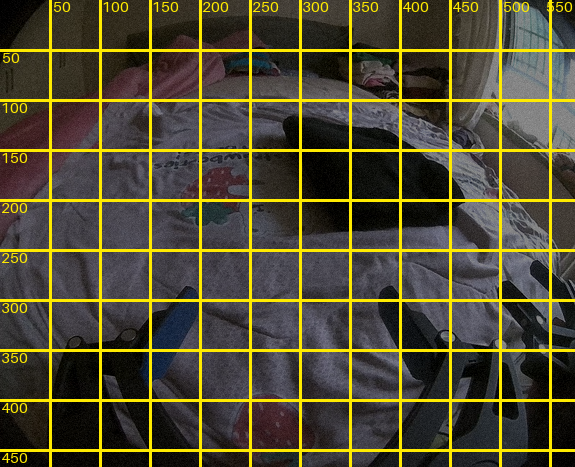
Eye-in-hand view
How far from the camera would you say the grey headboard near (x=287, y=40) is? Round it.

Looking through the camera, the grey headboard near (x=287, y=40) is about 143 cm away.

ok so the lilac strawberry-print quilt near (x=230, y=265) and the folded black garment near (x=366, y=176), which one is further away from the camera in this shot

Out of the lilac strawberry-print quilt near (x=230, y=265) and the folded black garment near (x=366, y=176), the one further from the camera is the folded black garment.

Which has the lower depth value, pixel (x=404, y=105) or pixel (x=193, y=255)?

Of the two, pixel (x=404, y=105) and pixel (x=193, y=255), the one nearest the camera is pixel (x=193, y=255).

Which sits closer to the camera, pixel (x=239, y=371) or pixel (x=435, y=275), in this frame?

When pixel (x=239, y=371) and pixel (x=435, y=275) are compared by distance to the camera, the closer is pixel (x=239, y=371).

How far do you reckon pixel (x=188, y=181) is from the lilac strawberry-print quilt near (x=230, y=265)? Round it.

A straight line from pixel (x=188, y=181) to the lilac strawberry-print quilt near (x=230, y=265) would be 16 cm long.

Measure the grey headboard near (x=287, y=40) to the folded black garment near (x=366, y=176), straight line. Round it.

distance from the grey headboard near (x=287, y=40) to the folded black garment near (x=366, y=176) is roughly 203 cm

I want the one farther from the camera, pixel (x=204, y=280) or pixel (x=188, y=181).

Between pixel (x=188, y=181) and pixel (x=204, y=280), the one that lies farther from the camera is pixel (x=188, y=181).

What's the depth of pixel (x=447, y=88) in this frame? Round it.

Measured from the camera, pixel (x=447, y=88) is 129 cm away.

